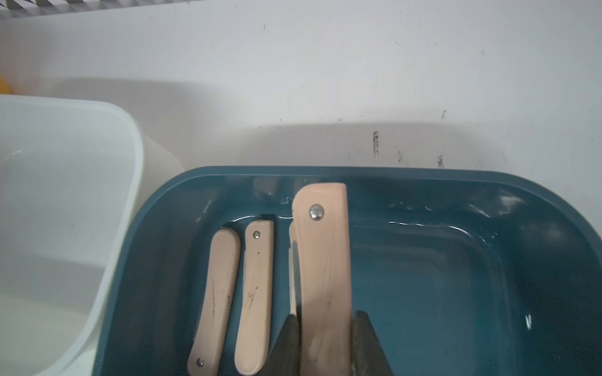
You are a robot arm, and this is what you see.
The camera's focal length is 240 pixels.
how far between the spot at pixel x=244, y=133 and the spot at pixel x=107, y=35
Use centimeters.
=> ~22 centimeters
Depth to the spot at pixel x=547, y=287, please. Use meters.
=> ~0.13 meters
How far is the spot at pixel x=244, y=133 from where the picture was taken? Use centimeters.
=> ~22 centimeters
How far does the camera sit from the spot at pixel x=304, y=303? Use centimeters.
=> ~8 centimeters
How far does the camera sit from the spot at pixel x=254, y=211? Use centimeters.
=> ~19 centimeters
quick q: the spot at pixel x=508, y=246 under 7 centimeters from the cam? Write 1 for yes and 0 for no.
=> 0
